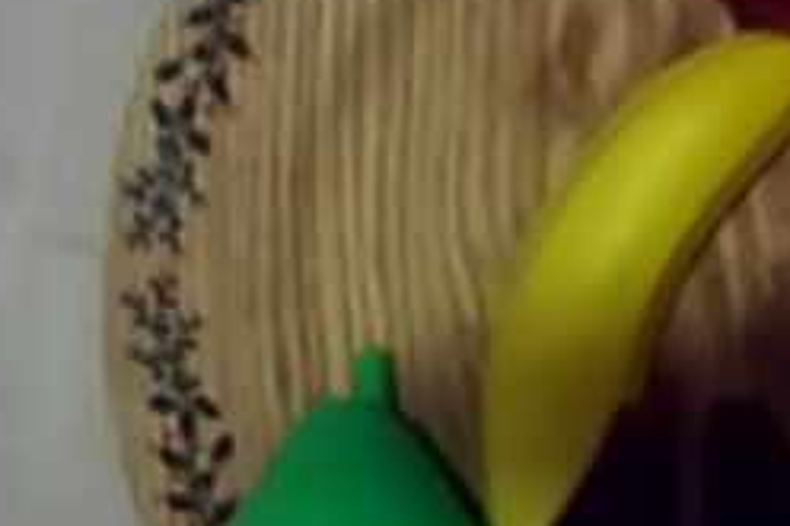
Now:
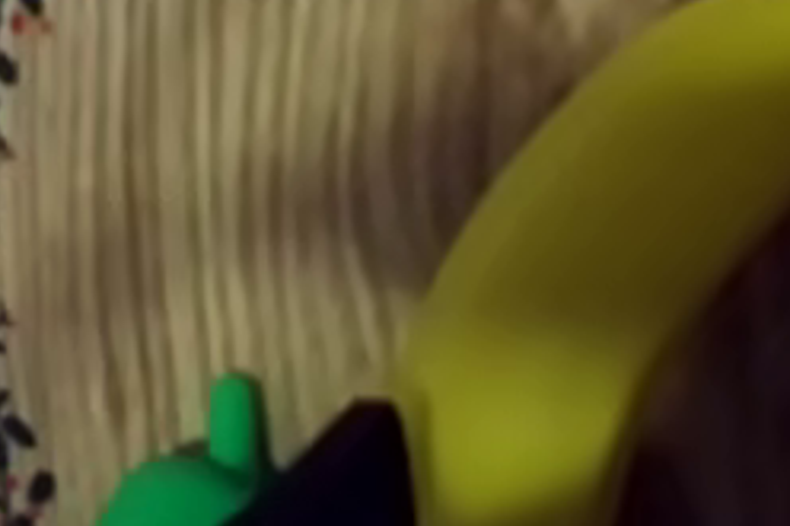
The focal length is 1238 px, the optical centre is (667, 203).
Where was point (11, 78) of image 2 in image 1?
[205, 148]
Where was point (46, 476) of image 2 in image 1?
[227, 439]
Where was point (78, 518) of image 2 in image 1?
[251, 468]
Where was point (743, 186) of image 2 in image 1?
[711, 171]
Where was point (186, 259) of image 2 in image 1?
[337, 268]
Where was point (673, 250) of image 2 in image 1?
[671, 212]
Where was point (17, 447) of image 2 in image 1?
[204, 419]
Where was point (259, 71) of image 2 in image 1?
[390, 135]
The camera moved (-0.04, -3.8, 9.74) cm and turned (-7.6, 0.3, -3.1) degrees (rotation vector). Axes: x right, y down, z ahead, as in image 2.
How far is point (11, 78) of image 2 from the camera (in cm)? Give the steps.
Match in image 1: (205, 148)
Lens distortion: too large to triangulate
Depth by eye ≈ 19.8 cm
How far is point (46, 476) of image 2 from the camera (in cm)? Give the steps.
Match in image 1: (227, 439)
Lens distortion: too large to triangulate
Depth by eye ≈ 20.7 cm
